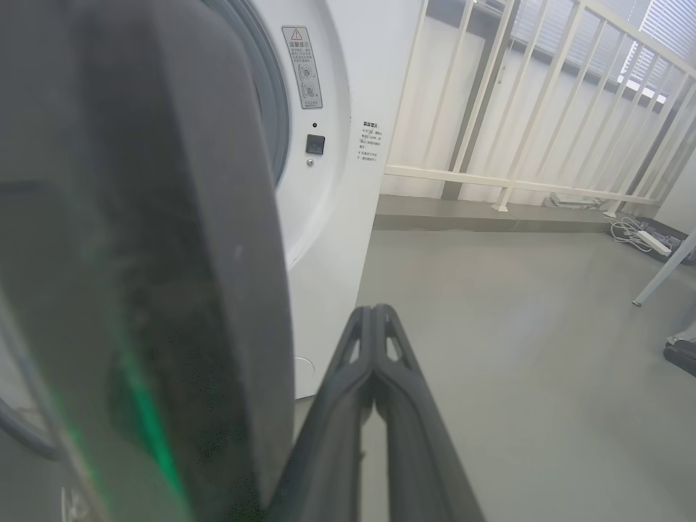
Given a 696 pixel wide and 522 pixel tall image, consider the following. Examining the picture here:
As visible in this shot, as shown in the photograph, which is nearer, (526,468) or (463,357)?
(526,468)

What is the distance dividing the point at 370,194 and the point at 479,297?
0.681 metres

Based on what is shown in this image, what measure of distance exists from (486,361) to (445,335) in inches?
4.33

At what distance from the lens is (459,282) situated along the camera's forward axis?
3.505ft

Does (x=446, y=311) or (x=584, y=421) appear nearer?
(x=584, y=421)

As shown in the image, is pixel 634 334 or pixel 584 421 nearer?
pixel 584 421

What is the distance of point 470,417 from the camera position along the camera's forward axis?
0.650 meters

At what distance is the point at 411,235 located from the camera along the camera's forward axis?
1325mm

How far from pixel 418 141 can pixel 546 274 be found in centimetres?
66.1

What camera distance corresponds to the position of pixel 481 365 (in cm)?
76.9

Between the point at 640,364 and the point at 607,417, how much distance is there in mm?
267

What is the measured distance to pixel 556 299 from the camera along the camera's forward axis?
1053mm

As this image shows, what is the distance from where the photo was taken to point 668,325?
0.987 metres

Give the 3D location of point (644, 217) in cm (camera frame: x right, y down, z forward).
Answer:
(146.6, -21.6, 161.8)

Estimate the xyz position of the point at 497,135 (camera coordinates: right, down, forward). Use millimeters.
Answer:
(588, -491, 1347)

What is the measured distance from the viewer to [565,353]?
32.92 inches

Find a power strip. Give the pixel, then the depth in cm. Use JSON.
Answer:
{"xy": [647, 241], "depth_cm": 145.6}

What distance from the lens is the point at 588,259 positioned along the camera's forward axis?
52.43 inches
